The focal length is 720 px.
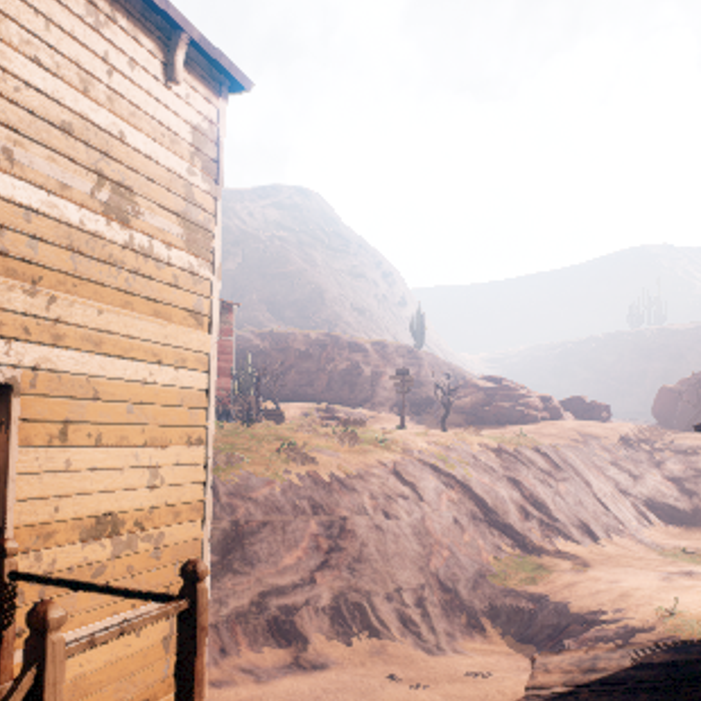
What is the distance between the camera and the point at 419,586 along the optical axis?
83.4ft

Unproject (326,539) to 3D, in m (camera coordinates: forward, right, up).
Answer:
(25.02, -0.89, -6.70)

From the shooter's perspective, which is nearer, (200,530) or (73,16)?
(73,16)

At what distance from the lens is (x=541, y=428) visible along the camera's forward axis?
157 feet

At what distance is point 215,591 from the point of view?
72.3ft

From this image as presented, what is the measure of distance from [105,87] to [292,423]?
3045cm

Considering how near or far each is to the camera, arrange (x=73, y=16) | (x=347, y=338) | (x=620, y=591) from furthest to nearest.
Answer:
(x=347, y=338) > (x=620, y=591) > (x=73, y=16)

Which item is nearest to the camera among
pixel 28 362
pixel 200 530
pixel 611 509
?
pixel 28 362

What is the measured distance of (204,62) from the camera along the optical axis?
8413mm

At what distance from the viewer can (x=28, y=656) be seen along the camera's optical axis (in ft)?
10.6

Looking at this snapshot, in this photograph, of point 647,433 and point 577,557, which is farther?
point 647,433

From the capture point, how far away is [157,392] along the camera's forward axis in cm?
742

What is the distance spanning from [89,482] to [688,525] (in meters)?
39.4

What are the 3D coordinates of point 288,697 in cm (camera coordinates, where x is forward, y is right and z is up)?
(1803, -163, -899)

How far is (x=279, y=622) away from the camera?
22321 millimetres

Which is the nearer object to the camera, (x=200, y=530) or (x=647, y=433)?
(x=200, y=530)

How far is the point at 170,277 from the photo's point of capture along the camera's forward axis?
771 cm

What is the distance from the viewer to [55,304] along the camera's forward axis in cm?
603

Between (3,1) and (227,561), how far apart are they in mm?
19656

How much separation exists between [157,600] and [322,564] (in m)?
20.5

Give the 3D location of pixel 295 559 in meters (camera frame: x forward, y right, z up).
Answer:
(23.89, -1.92, -7.11)

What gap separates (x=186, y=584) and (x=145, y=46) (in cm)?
548

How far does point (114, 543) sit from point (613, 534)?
30106 mm
